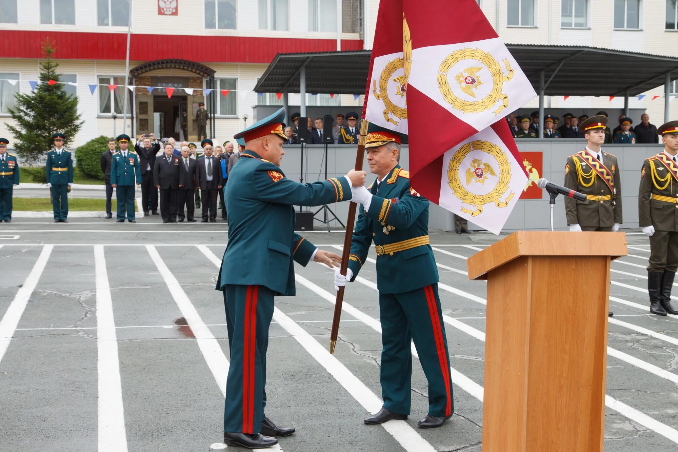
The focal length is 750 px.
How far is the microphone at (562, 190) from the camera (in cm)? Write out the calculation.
Opposite edges: (538, 180), (585, 200)
True span across the view ≈ 27.7 cm
Apparent span = √((585 - 538)² + (200 - 180)²) = 51 px
Distance = focal length · true span / apparent span = 750 · 27.7 / 51 = 407.4 cm
